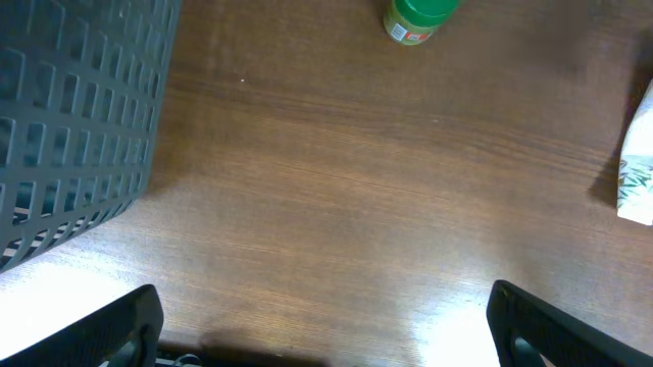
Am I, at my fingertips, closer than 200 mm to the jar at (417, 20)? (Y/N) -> N
